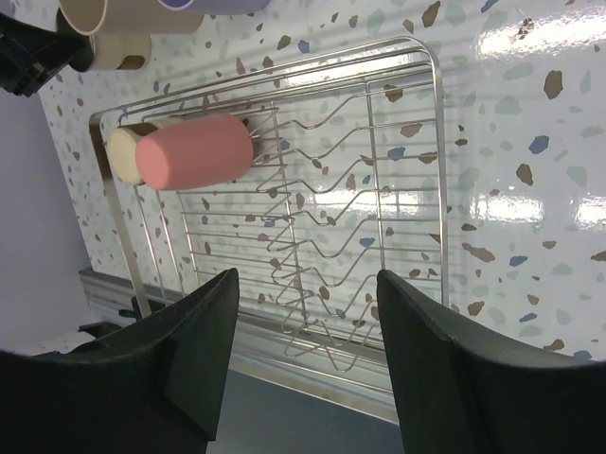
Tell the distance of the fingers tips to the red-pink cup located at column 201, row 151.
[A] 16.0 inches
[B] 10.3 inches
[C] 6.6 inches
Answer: [B]
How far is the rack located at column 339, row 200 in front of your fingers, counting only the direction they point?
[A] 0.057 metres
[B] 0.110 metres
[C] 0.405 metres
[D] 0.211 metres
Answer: [D]
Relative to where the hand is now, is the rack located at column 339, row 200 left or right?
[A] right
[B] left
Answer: [A]
